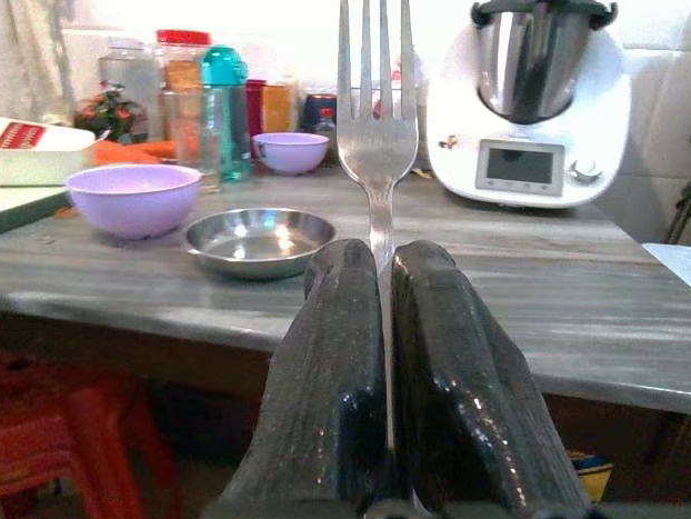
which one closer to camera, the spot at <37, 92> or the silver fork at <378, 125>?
The silver fork at <378, 125>
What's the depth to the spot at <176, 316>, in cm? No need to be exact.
36 centimetres
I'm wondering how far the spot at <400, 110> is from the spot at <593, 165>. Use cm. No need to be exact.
61 centimetres
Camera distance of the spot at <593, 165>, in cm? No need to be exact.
62 centimetres
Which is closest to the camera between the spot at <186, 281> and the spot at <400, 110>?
The spot at <400, 110>
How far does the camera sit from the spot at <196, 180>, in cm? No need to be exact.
50 centimetres
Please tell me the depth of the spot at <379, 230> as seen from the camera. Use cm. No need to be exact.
11 centimetres
